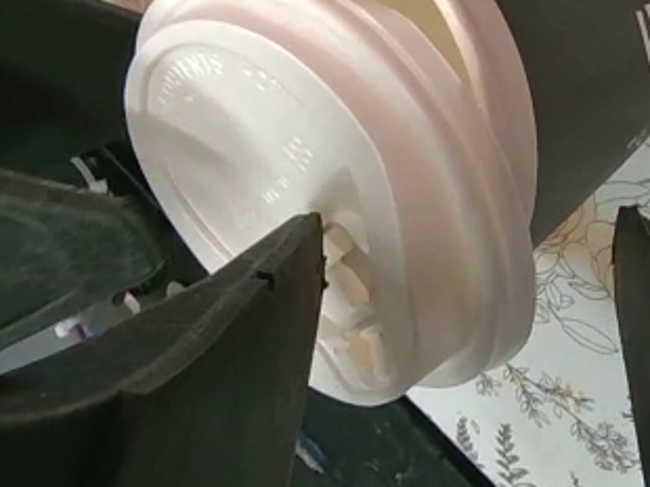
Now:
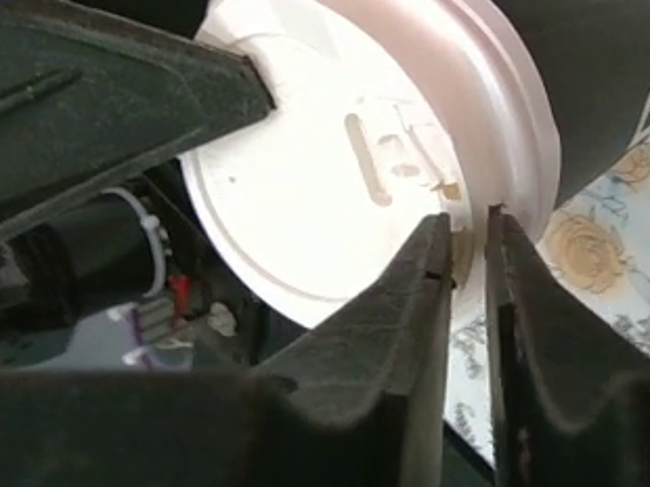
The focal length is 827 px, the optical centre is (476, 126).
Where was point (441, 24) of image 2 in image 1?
moved
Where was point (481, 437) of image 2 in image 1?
[484, 454]
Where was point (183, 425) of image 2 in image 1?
on the gripper
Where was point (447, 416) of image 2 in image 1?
[446, 429]
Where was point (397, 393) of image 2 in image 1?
on the gripper
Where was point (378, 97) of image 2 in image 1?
moved
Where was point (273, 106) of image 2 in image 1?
moved
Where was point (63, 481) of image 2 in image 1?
on the gripper
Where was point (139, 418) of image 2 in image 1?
on the gripper
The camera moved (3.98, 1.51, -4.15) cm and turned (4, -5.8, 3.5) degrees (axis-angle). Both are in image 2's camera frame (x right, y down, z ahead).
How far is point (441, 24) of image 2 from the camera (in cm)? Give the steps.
Match in image 1: it moved, so can't triangulate
Depth by eye ≈ 14.4 cm
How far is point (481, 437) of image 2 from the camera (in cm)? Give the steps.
Match in image 1: (484, 454)
Lens distortion: small
With the camera's turn undone = (484, 454) rotated by (-4, 5.8, -3.5) degrees = (592, 522)
Disparity in x = 592 - 481 = 111 px
Pixels from centre = 592 - 476 = 116 px
Depth = (focal length · move right - pixels from centre · move ahead) / disparity = (827 · 3.98 - 116 · (-4.15)) / 111 = (3291.46 - (-481.4)) / 111 = 3772.86 / 111 = 34.0 cm
